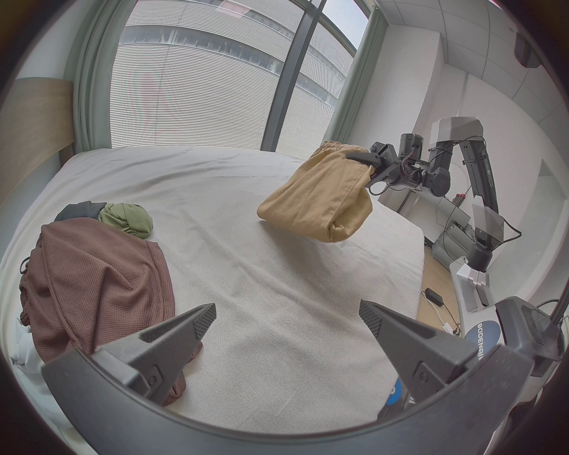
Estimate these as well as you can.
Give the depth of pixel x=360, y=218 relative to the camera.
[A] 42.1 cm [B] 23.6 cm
B
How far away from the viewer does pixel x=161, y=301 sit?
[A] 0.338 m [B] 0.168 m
B
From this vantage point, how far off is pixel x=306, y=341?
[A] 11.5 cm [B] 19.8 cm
B
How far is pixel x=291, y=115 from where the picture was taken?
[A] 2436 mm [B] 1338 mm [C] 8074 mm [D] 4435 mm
B
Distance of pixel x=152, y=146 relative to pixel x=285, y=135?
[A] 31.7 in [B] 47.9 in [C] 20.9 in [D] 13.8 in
B
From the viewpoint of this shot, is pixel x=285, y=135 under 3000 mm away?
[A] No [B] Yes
B
